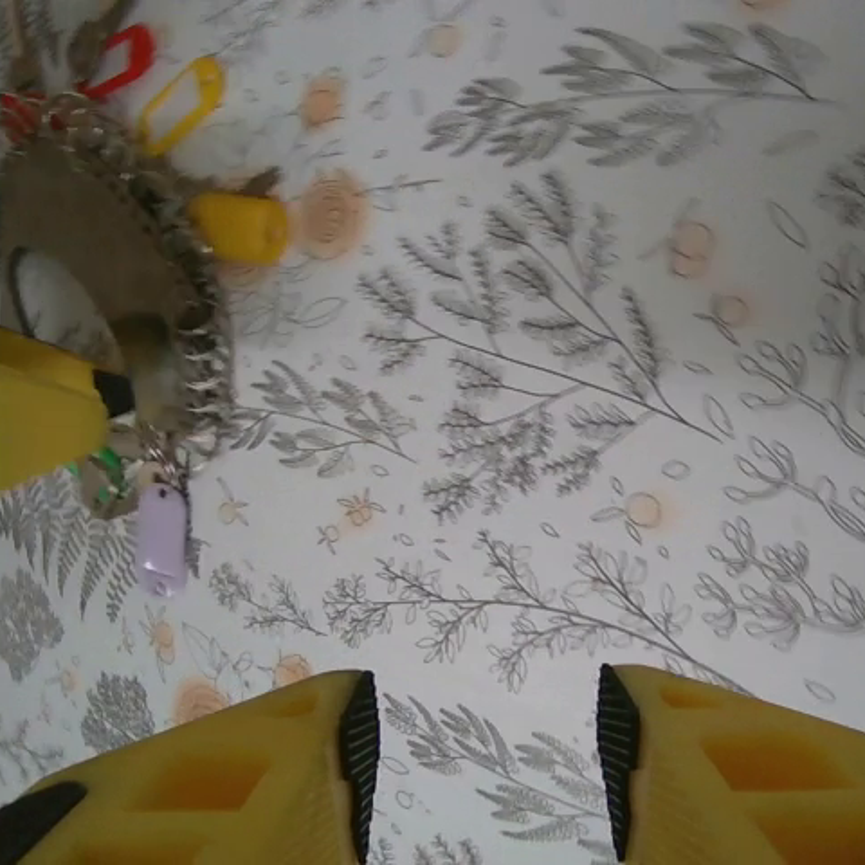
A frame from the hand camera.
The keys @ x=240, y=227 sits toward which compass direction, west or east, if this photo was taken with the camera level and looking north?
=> west
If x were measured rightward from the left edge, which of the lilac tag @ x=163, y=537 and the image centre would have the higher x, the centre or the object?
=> the centre
